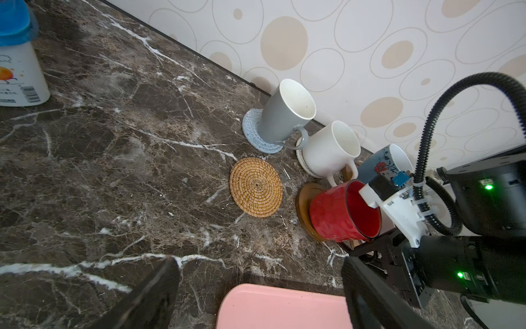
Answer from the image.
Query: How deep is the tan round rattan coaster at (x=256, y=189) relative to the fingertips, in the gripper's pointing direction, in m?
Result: Around 0.213 meters
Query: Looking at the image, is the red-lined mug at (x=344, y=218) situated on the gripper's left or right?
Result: Right
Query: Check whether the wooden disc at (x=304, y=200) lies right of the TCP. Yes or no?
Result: Yes
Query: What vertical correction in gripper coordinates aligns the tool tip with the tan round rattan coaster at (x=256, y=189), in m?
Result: 0.095 meters down
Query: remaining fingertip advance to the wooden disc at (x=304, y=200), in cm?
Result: Around 23.3 centimeters
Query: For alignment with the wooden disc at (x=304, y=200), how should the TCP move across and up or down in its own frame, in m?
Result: 0.089 meters right, then 0.134 meters down
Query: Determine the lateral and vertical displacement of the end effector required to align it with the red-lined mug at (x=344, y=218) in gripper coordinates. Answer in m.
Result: 0.131 meters right, then 0.108 meters down
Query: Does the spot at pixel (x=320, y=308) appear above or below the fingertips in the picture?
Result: Below
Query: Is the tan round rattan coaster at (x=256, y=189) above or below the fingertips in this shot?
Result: Above
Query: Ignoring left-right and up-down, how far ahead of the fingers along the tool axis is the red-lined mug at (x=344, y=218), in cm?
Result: Around 15.5 centimeters
